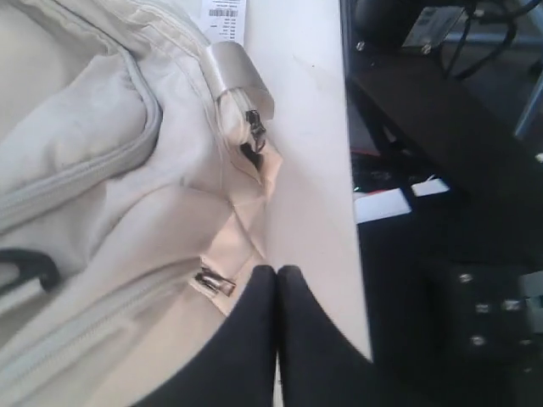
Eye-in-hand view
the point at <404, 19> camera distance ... 0.421 m
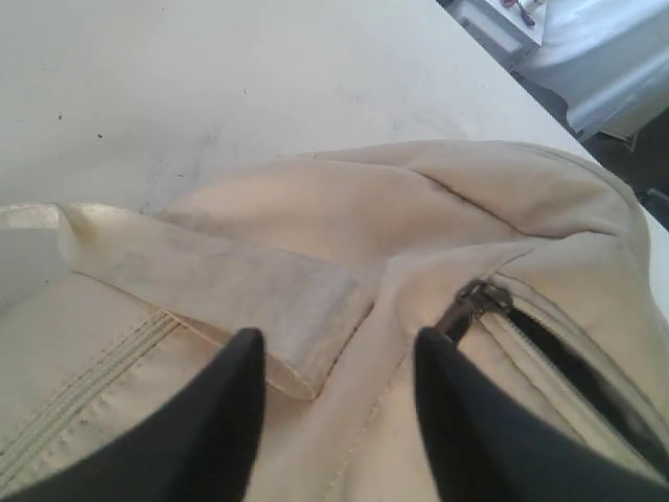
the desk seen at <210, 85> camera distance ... 0.362 m
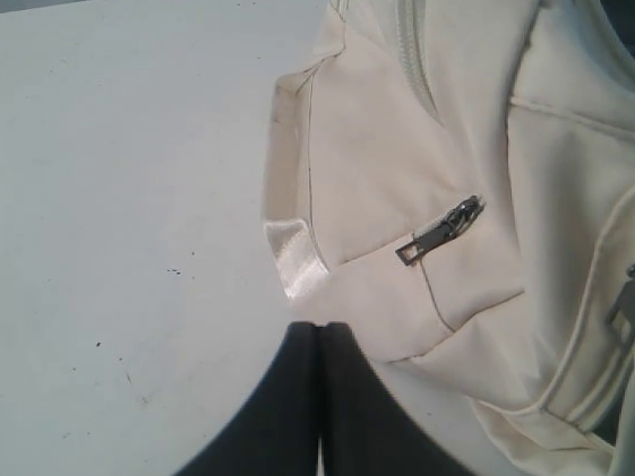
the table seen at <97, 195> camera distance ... 0.381 m
